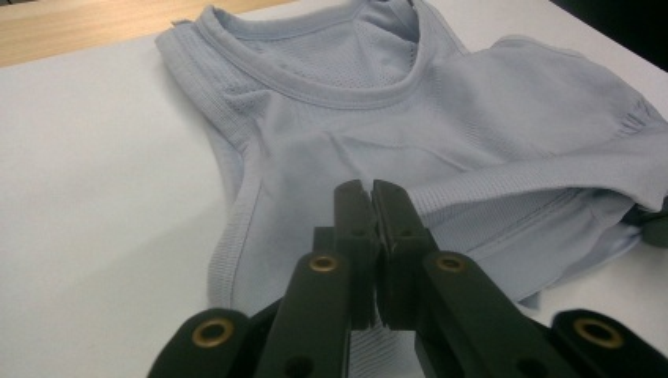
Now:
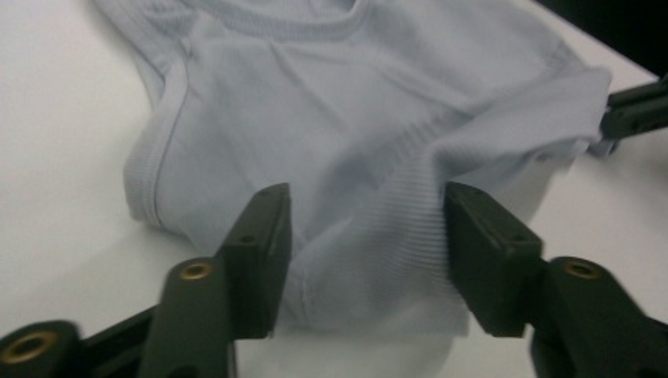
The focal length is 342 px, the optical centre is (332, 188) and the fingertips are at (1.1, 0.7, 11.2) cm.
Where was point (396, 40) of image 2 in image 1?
[453, 104]
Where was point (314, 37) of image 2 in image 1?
[371, 104]
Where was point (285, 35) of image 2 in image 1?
[344, 105]
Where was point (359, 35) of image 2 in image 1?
[416, 97]
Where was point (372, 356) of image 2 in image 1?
out of view
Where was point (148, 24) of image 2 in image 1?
[227, 105]
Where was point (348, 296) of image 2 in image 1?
out of view
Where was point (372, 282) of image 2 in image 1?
out of view
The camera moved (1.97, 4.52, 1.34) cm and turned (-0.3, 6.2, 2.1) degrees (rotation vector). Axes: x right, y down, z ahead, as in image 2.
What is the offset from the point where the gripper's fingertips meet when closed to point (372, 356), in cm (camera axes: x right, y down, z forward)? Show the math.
In image 1: out of view, so can't triangulate
Depth by eye ≈ 13.0 cm
Right of the camera = (x − centre x) × depth / focal length = (372 − 332) × 13.0 / 342 = 1.5 cm
Down from the camera = (y − centre y) × depth / focal length = (356 − 188) × 13.0 / 342 = 6.4 cm
From the fingertips = (right, down, depth) − fingertips = (1.5, 6.4, 13.0) − (1.1, 0.7, 11.2) = (0.4, 5.7, 1.8) cm
Would the fingertips close on that exact spot? no
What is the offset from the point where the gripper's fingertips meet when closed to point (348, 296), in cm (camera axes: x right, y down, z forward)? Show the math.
In image 1: out of view, so can't triangulate
Depth by eye ≈ 10.3 cm
Right of the camera = (x − centre x) × depth / focal length = (348 − 332) × 10.3 / 342 = 0.5 cm
Down from the camera = (y − centre y) × depth / focal length = (296 − 188) × 10.3 / 342 = 3.3 cm
From the fingertips = (right, down, depth) − fingertips = (0.5, 3.3, 10.3) − (1.1, 0.7, 11.2) = (-0.6, 2.6, -0.9) cm
Would the fingertips close on that exact spot? no
